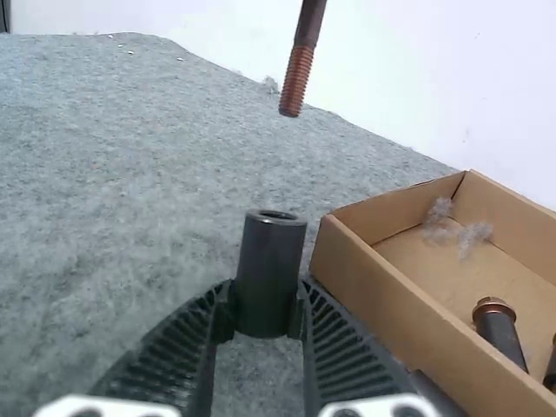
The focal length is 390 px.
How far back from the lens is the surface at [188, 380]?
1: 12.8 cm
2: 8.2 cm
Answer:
2
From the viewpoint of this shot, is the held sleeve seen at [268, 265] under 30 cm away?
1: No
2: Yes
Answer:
2
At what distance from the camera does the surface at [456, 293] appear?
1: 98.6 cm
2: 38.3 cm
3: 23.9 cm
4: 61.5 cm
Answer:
3
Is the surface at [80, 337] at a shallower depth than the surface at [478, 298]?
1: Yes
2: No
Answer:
1
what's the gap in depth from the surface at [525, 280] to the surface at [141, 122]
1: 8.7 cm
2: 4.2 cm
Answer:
1
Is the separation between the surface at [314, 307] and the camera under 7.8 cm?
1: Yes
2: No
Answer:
2
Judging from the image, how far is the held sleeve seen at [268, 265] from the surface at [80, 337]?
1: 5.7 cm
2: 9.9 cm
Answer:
2
